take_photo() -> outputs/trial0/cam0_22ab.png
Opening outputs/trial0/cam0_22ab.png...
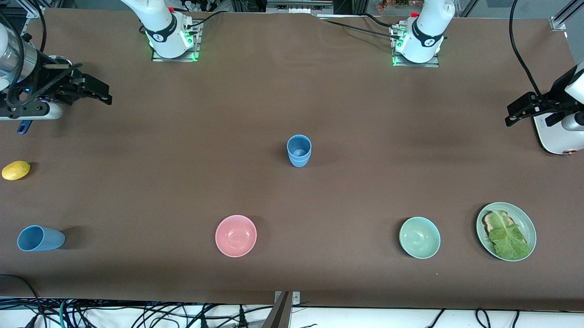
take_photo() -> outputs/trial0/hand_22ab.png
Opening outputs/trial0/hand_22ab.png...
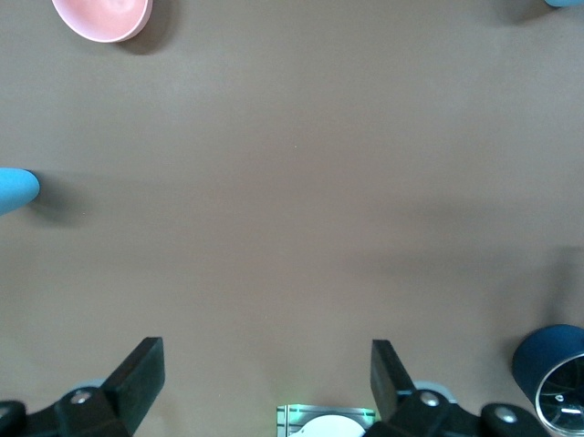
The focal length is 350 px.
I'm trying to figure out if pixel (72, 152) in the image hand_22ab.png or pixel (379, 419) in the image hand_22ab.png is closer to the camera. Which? pixel (72, 152) in the image hand_22ab.png
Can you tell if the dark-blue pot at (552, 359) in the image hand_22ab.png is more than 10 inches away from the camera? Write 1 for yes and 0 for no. 1
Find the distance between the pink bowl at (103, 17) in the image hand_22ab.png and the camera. Depth: 20.0 inches.
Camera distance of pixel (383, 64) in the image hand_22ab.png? That's 20.5 inches.
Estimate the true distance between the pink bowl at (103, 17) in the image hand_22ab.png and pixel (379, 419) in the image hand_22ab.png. Estimated: 33.4 inches.
